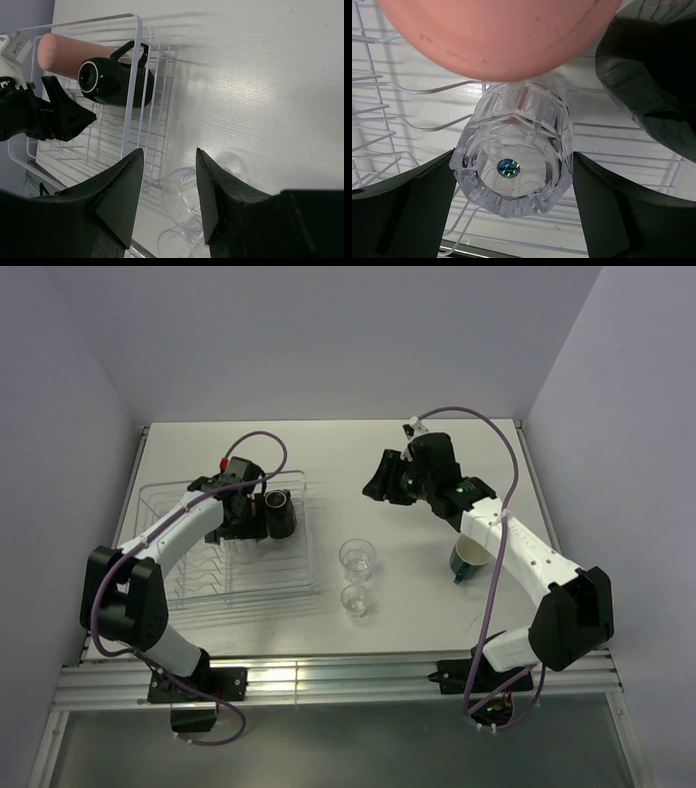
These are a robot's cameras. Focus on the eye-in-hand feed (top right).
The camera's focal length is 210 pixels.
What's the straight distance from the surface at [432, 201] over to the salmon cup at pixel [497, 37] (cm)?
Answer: 9.3
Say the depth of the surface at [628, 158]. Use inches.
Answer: 8.9
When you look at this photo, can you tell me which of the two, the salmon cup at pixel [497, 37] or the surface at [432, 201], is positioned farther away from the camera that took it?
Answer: surface at [432, 201]
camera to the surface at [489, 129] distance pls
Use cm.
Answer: 10.8
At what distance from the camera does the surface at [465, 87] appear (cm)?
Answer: 21.6
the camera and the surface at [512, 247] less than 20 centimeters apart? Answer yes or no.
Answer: no
